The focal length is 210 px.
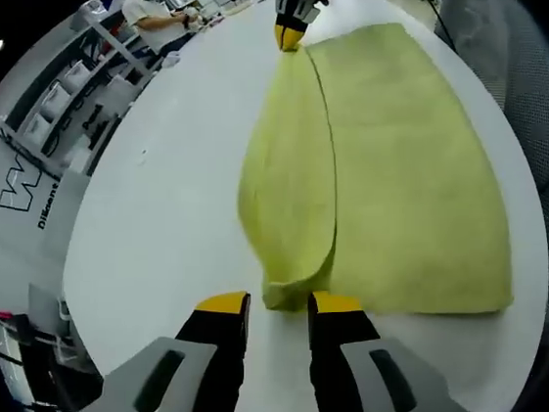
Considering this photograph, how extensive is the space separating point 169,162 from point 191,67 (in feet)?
1.545

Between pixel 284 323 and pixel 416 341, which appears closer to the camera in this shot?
pixel 416 341

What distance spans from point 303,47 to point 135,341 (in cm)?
50.0

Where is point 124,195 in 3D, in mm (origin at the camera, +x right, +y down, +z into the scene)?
(-300, -20, 338)

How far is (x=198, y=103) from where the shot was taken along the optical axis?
0.342 m

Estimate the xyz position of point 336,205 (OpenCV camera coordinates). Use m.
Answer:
(0.045, -0.001, 0.149)

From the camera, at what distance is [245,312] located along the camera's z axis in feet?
0.304

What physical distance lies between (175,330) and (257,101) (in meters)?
0.289

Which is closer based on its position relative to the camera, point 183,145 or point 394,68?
point 394,68

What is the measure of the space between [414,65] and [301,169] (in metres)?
0.202

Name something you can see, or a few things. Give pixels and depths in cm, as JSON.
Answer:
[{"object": "yellow-green garment", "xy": [392, 173], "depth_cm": 13.8}, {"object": "white table", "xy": [177, 193], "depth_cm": 24.6}]

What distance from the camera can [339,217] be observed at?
0.144m

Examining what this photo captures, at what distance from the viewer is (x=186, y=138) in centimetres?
29.6

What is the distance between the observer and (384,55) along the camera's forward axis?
0.189 m

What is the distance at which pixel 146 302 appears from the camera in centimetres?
19.6

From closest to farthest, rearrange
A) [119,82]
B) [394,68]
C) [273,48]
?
[394,68], [273,48], [119,82]

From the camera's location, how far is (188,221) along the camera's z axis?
0.703ft

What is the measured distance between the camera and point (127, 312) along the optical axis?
0.674 ft
